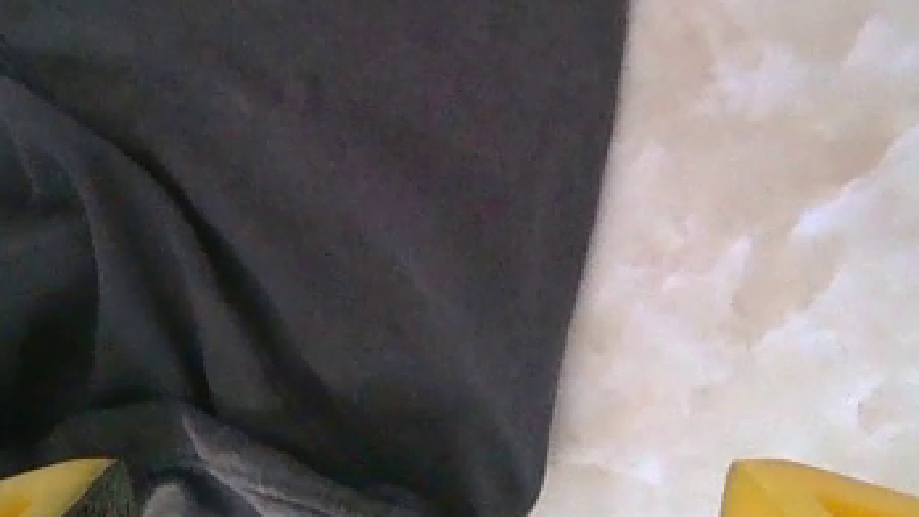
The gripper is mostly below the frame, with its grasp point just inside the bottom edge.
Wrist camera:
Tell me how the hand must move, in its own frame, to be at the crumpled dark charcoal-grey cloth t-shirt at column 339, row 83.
left by 2.0 cm; down by 3.0 cm; forward by 16.3 cm
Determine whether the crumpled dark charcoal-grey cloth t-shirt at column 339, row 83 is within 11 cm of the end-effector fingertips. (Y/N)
N
